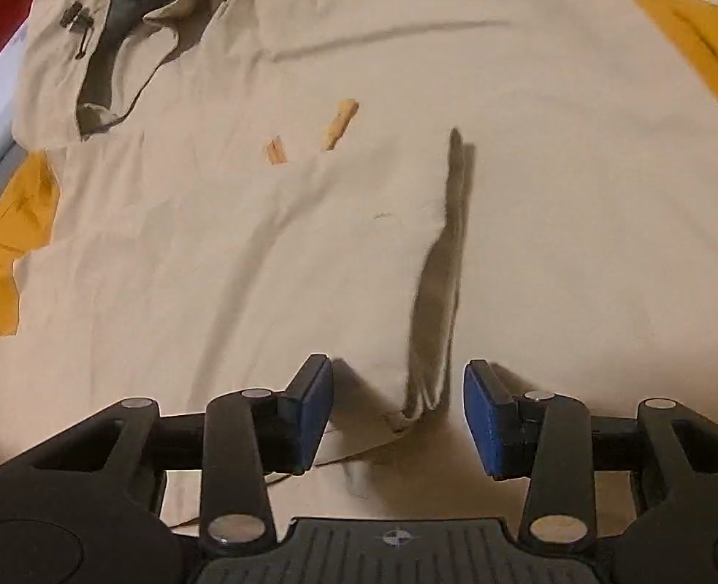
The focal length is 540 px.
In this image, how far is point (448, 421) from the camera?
0.17 meters

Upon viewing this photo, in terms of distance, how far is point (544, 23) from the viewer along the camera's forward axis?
0.641 feet

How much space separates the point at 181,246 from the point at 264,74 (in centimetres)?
10.2

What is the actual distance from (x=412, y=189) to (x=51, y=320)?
25.2cm

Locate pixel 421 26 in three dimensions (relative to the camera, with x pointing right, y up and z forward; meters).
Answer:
(0.028, 0.122, 0.229)

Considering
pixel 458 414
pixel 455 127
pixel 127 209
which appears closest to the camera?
pixel 458 414

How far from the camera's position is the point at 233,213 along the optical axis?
0.24 m

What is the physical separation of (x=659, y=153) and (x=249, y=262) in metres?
0.16

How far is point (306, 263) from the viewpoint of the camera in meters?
0.21

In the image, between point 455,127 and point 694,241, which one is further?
point 455,127

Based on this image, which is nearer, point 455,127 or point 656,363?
point 656,363

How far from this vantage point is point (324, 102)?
24.5cm

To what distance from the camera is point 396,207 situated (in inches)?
7.67

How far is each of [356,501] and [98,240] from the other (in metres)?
0.22

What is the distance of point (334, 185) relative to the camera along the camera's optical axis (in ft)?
0.70

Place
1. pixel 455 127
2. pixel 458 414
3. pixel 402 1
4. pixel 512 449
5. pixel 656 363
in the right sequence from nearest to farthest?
pixel 512 449
pixel 656 363
pixel 458 414
pixel 455 127
pixel 402 1

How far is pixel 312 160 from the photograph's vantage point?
0.731 ft

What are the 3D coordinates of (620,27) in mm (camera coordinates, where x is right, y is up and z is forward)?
(101, 102, 176)

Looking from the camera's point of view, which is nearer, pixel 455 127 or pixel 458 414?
pixel 458 414

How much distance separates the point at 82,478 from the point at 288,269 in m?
0.15

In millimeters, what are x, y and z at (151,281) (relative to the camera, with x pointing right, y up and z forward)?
(-104, 4, 260)

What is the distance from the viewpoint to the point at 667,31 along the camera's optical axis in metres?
0.16

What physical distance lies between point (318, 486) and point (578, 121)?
15.8 centimetres
